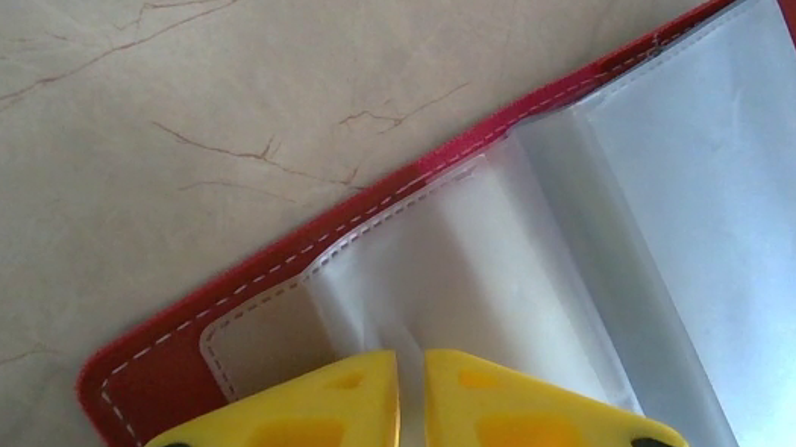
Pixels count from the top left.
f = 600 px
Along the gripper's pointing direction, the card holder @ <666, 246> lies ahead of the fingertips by 2 cm.
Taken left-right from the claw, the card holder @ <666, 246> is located 5 cm to the right.
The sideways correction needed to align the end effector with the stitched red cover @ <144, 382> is 4 cm to the left.
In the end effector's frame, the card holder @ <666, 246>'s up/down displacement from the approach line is 1 cm up.
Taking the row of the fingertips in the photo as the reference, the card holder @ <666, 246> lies above it.
